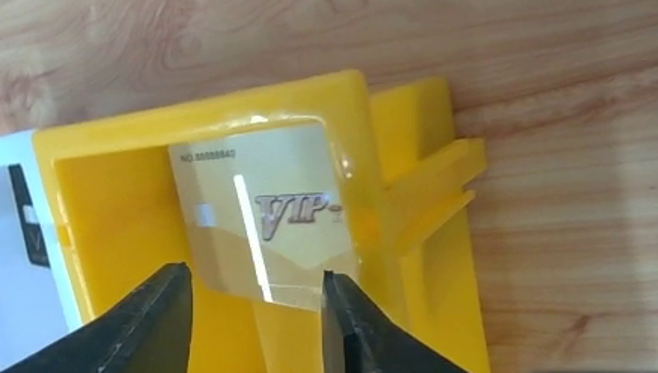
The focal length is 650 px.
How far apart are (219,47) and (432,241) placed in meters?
0.12

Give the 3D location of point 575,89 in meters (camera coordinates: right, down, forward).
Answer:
(0.070, -0.028, 0.192)

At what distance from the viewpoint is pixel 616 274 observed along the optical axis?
20.0 cm

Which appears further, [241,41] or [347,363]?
[241,41]

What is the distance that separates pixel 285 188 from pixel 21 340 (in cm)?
18.5

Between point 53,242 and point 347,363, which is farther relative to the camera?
point 53,242

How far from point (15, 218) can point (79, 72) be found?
0.08 m

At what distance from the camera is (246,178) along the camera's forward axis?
0.703 ft

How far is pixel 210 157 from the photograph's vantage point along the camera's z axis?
0.22 meters

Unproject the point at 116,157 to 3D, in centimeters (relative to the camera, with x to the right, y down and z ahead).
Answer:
(-7.3, -1.0, 21.8)

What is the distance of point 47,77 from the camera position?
312mm

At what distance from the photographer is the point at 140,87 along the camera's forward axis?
280 mm

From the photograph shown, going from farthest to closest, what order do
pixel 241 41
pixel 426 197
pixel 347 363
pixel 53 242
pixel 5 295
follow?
pixel 5 295 → pixel 241 41 → pixel 53 242 → pixel 426 197 → pixel 347 363

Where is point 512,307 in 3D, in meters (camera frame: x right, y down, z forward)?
(0.061, 0.040, 0.219)

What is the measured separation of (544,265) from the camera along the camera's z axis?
0.21 meters

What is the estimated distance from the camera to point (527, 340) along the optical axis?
8.63 inches

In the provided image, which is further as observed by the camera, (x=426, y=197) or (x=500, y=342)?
(x=500, y=342)

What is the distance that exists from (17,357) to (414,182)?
9.47 inches

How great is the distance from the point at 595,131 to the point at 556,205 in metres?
0.03

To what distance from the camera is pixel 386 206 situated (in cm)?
14.6

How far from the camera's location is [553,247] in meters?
0.21

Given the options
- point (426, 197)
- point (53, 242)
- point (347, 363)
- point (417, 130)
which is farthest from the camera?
point (53, 242)

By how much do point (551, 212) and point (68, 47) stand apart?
0.23m
